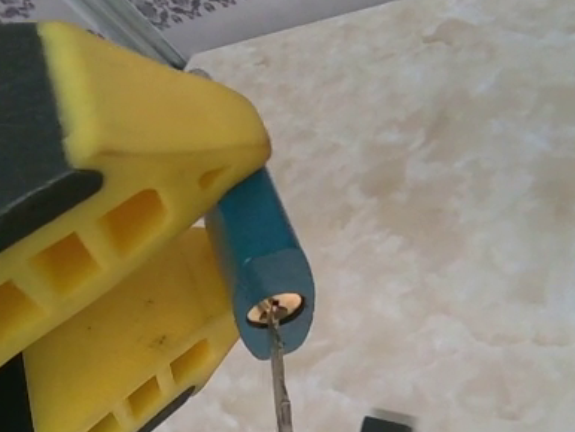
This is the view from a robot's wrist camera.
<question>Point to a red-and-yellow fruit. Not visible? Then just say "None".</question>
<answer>None</answer>
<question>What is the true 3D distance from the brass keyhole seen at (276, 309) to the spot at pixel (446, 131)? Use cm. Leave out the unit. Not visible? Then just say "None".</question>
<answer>36</answer>
